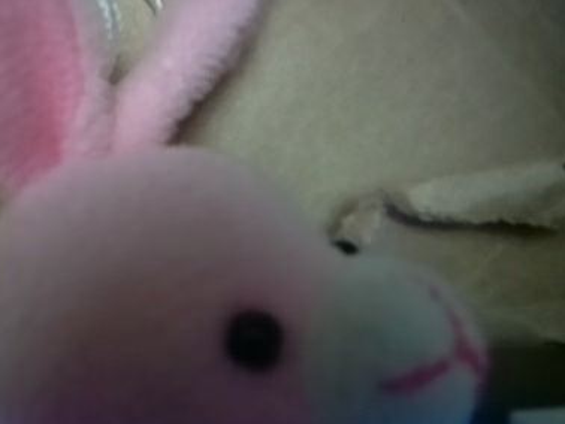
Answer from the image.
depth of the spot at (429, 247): 6.9 centimeters
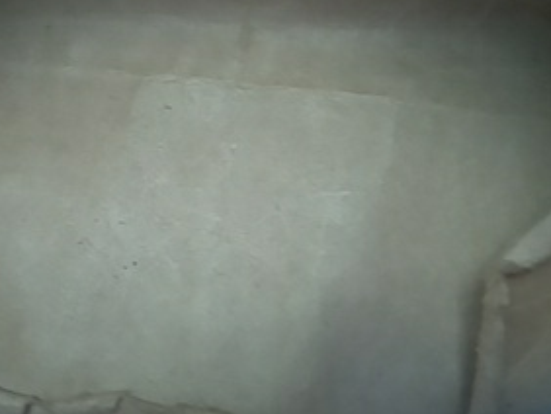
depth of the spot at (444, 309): 11.5 centimeters
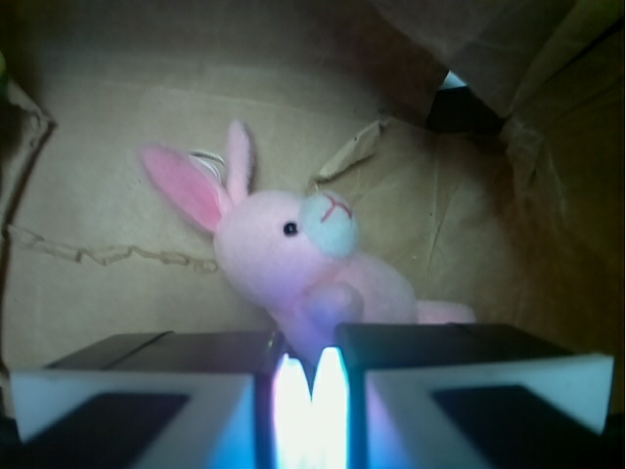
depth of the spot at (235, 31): 11.3 centimeters
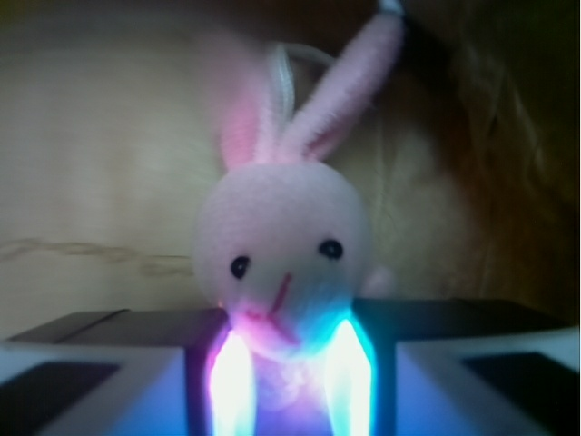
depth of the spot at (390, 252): 10.3 centimeters
